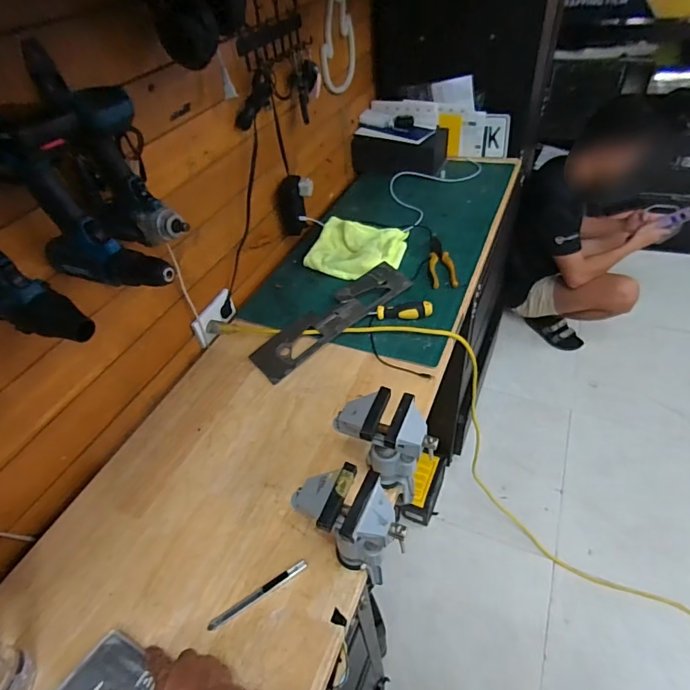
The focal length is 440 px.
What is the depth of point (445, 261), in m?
0.987
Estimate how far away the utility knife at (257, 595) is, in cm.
55.5
